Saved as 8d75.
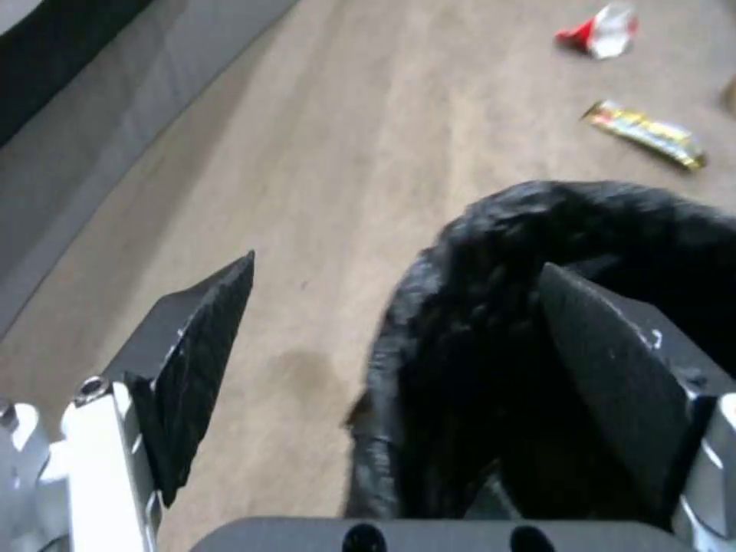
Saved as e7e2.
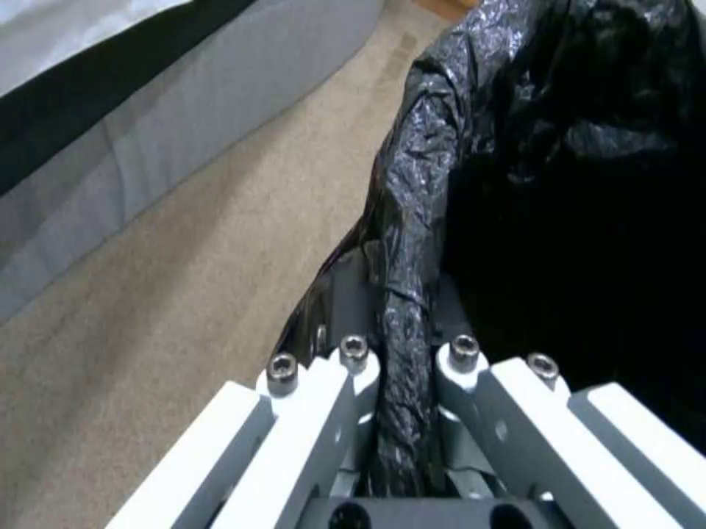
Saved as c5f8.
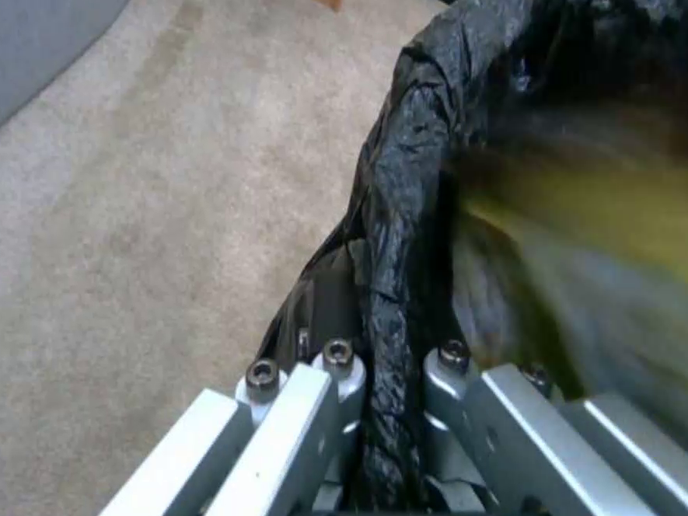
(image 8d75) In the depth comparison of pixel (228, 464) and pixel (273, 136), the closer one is pixel (228, 464).
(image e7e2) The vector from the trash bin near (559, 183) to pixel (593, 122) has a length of 2.6cm.
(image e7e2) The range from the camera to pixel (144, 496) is 6.2cm.
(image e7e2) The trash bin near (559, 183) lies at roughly 18.2cm from the camera.
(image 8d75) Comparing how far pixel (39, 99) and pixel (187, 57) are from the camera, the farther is pixel (187, 57).
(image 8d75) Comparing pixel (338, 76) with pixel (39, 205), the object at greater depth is pixel (338, 76).
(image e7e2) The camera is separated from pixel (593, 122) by 16.5cm.
